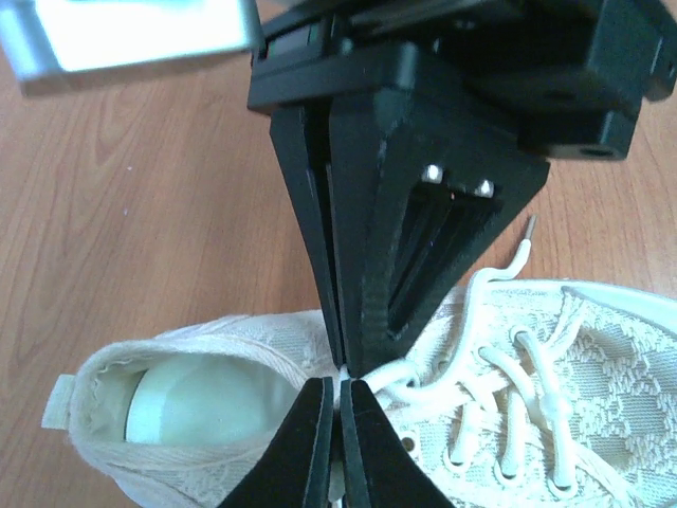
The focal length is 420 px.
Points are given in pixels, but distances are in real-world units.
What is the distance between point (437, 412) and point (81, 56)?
12.9cm

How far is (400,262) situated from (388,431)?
0.07 m

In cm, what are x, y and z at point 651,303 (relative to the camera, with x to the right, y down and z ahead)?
(11.1, 1.6, 14.3)

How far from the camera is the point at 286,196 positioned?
0.818 ft

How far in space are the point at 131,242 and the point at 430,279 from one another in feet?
0.66

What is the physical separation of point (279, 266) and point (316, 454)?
0.17 m

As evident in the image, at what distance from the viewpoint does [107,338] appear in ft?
0.74

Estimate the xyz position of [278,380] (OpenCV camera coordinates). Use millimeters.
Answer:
(-19, 43, 143)

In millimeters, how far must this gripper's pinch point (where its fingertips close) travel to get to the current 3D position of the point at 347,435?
27

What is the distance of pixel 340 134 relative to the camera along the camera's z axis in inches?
3.55

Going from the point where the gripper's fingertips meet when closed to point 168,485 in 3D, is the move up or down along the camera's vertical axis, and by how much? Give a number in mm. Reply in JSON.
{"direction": "down", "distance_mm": 36}

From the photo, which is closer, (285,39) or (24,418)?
(285,39)

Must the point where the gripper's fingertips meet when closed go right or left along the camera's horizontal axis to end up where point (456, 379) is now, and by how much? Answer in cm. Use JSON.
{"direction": "right", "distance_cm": 3.9}

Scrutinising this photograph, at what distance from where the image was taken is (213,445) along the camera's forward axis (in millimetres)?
135

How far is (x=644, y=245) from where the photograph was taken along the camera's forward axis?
0.20 metres

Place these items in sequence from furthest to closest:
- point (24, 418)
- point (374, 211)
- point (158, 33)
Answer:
1. point (24, 418)
2. point (374, 211)
3. point (158, 33)

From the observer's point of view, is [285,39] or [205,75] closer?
[285,39]

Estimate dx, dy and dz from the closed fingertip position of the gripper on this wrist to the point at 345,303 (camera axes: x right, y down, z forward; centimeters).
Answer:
(0.2, -2.2, 1.3)

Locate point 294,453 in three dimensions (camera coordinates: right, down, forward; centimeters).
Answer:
(-0.6, 2.9, 6.0)

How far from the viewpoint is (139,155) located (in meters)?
0.28

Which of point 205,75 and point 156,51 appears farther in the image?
point 205,75

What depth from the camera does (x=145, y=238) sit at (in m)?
0.25

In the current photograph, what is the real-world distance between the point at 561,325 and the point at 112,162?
11.29 inches

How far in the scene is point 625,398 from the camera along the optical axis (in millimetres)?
140

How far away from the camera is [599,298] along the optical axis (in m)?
0.15

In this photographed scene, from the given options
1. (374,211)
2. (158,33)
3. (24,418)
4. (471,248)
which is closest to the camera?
(158,33)
